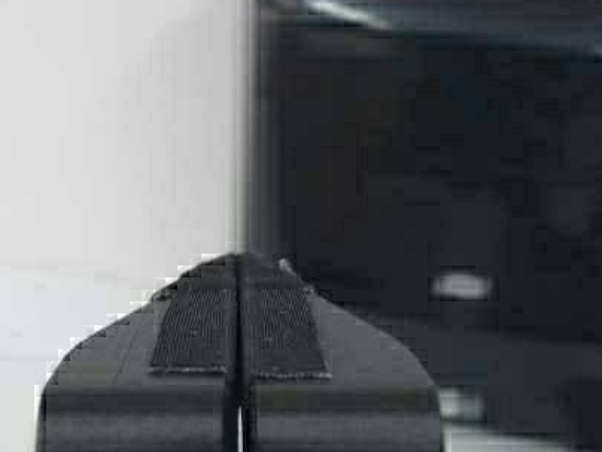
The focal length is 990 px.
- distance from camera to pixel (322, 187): 58.3 centimeters.
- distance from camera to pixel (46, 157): 78.6 centimeters.
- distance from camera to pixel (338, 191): 58.2 centimeters.
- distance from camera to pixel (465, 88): 54.5 centimeters.
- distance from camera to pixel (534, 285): 58.4 centimeters.
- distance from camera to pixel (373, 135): 56.5 centimeters.
